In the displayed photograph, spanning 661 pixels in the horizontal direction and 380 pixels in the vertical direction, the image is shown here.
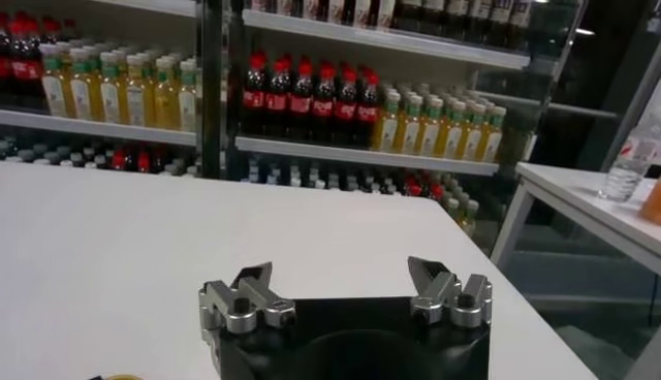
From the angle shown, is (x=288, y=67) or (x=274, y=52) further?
(x=274, y=52)

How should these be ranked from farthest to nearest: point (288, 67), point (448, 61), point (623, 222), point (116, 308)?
point (448, 61) → point (288, 67) → point (623, 222) → point (116, 308)

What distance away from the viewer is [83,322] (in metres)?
0.29

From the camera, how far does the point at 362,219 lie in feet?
1.76

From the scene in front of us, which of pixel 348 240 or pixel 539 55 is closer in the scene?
pixel 348 240

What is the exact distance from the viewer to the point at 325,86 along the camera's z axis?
104.1 cm

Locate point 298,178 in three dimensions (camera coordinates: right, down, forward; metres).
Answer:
(-0.122, -0.055, 1.188)

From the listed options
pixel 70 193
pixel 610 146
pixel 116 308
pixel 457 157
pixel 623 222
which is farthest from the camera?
pixel 610 146

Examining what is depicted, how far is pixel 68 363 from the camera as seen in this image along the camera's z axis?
0.26 metres

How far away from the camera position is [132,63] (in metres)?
0.96

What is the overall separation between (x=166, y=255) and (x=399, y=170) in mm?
1074

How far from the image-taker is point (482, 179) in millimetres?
1268

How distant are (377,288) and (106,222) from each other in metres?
0.35

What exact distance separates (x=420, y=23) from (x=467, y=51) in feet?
0.54

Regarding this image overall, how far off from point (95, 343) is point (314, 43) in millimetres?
1188

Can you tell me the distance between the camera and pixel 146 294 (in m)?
0.33

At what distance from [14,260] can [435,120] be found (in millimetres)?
1047

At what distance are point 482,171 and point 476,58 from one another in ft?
1.22

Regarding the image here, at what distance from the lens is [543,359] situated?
33.2 cm

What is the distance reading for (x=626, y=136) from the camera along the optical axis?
181.2 centimetres

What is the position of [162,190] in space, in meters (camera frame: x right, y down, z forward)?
(-0.263, -0.005, 0.522)

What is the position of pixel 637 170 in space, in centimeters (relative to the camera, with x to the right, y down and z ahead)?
(69.4, -5.3, 77.7)

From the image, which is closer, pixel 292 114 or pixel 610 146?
pixel 292 114
